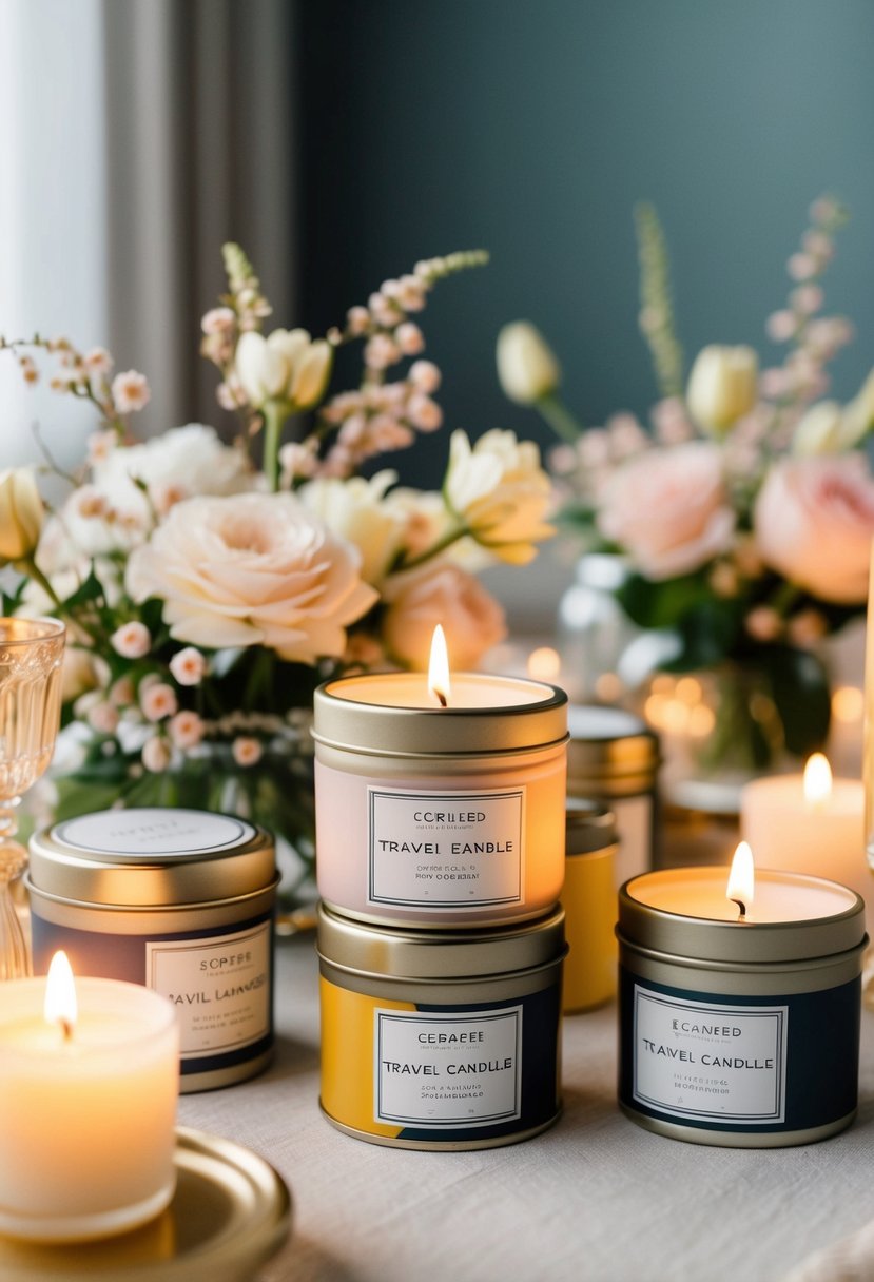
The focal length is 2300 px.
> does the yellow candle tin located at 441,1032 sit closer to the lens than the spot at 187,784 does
yes
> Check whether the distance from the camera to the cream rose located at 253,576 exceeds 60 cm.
yes
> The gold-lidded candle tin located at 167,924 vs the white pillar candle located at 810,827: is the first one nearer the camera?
yes
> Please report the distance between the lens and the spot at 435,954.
It's roughly 70.2 cm from the lens.
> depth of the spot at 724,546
The spot at 724,546 sits about 108.5 cm away.
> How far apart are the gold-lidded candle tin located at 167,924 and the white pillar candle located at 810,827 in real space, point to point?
That's roughly 26.7 cm.
